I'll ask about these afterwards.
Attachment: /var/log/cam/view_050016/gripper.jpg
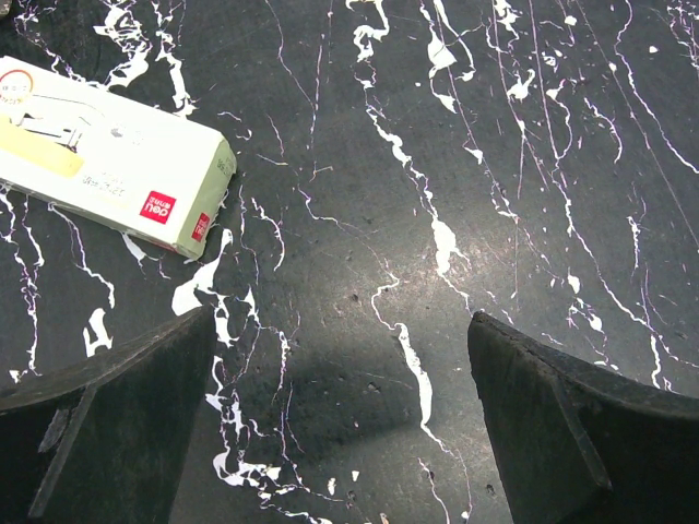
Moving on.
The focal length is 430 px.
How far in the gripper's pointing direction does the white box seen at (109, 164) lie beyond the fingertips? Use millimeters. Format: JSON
{"result_mm": 72}
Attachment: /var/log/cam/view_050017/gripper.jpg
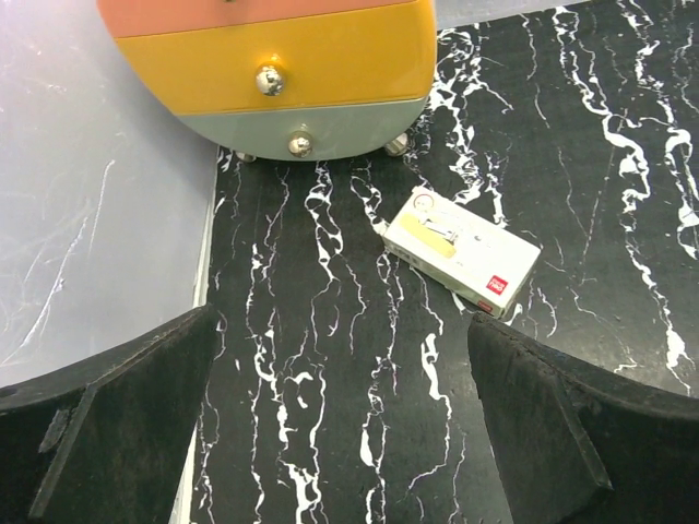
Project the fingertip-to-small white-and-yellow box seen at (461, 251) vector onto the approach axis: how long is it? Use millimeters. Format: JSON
{"result_mm": 144}
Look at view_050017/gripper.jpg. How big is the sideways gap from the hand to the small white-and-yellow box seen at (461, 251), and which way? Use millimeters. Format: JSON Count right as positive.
{"right_mm": 95}
